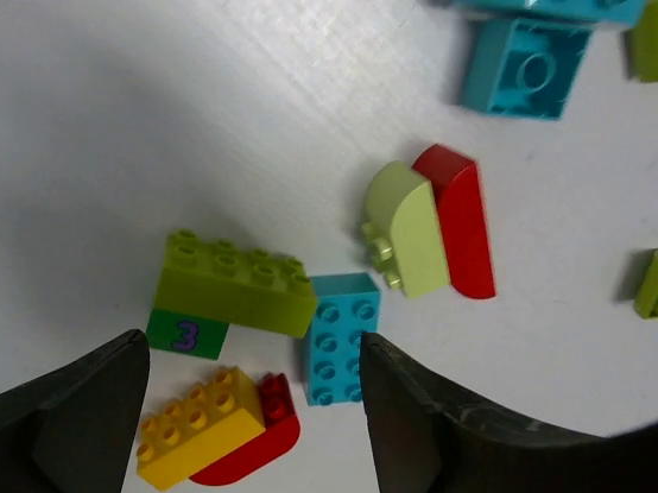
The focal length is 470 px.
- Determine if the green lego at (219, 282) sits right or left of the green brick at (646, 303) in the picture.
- left
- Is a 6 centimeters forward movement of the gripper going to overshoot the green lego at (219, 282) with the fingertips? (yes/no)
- yes
